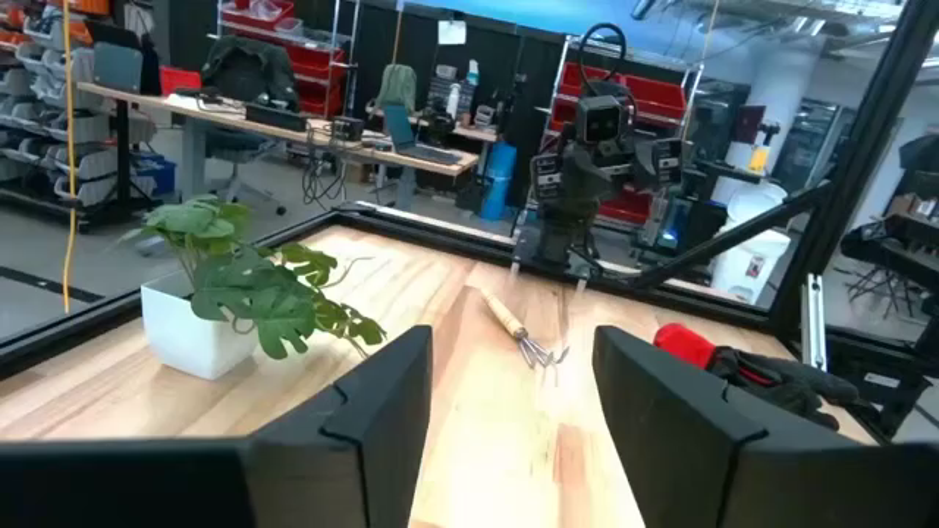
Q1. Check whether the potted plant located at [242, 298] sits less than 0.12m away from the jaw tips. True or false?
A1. false

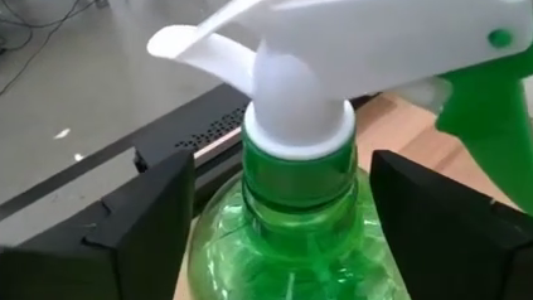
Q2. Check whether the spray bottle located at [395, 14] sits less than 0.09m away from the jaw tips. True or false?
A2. true

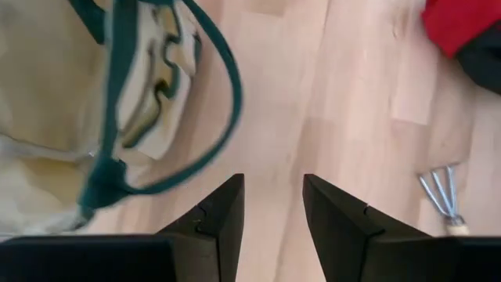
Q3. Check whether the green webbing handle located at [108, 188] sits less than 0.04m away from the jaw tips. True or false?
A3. false

